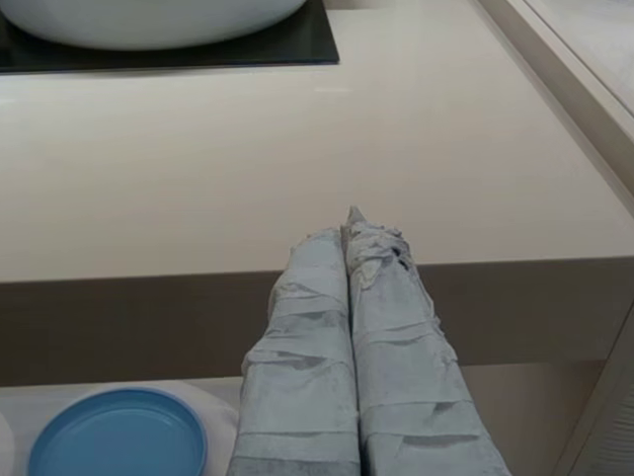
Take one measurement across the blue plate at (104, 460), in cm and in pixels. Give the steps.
Actual size ≈ 19.1 cm
Endpoints: (29, 460), (205, 460)
Apparent size = 205 - 29 = 176 px
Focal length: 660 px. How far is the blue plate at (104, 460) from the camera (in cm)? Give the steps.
Depth = focal length · actual size / apparent size = 660 · 19.1 / 176 = 71.6 cm
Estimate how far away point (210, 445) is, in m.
0.743
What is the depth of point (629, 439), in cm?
68.3
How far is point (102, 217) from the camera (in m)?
0.399
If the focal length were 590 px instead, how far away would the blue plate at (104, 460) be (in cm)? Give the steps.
Depth = focal length · actual size / apparent size = 590 · 19.1 / 176 = 64.0 cm
